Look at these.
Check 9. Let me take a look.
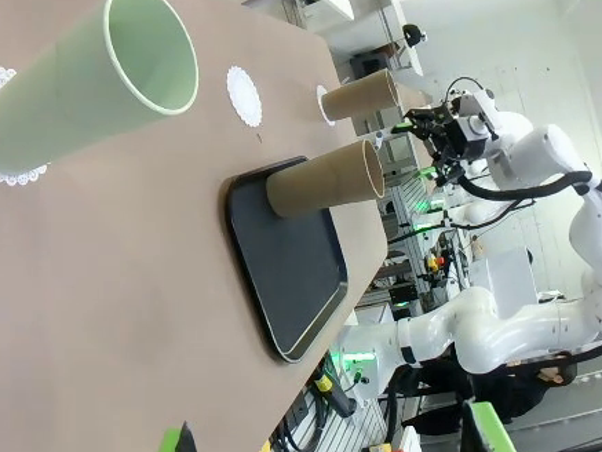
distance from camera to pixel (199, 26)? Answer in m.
I'd estimate 0.64 m.
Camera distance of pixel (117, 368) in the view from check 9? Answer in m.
Approximately 0.39 m.
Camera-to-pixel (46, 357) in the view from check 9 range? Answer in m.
I'd estimate 0.33 m.
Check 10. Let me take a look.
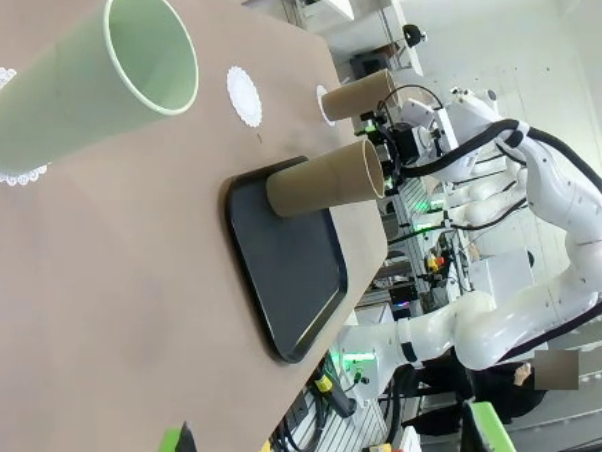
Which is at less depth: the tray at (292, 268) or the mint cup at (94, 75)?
The mint cup.
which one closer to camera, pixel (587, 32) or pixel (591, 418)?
It looks like pixel (591, 418) is nearer.
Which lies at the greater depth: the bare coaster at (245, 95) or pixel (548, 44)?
Farther: pixel (548, 44)
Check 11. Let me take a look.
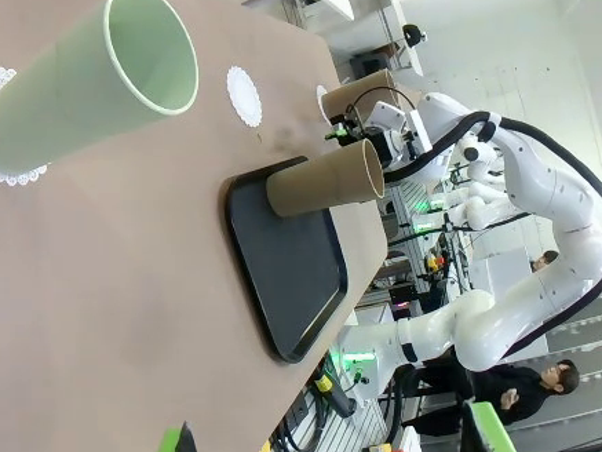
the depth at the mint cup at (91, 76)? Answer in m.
It's about 0.25 m away.
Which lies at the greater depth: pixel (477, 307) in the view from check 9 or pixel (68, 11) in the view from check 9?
That would be pixel (477, 307) in the view from check 9.
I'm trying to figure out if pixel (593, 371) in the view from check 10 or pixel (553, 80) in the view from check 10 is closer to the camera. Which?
The closer one is pixel (593, 371) in the view from check 10.
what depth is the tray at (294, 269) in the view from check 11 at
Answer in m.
Estimated at 0.75 m.
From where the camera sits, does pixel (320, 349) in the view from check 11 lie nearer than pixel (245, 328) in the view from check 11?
Nope
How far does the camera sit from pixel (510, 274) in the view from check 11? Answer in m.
Depth: 2.59 m.
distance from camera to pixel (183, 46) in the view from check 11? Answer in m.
I'd say 0.31 m.
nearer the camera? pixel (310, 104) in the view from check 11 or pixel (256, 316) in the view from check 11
It's pixel (256, 316) in the view from check 11.
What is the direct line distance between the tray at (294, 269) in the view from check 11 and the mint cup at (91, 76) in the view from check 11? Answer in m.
0.54 m or so.
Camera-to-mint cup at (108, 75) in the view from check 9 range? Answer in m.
Maybe 0.24 m.
